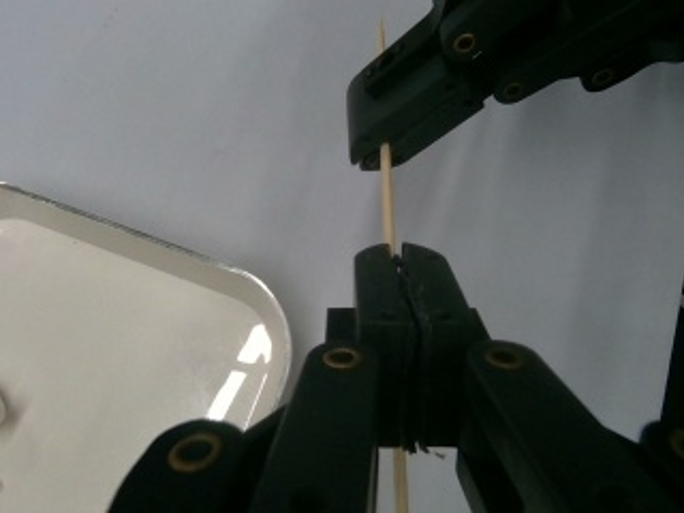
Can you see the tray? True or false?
true
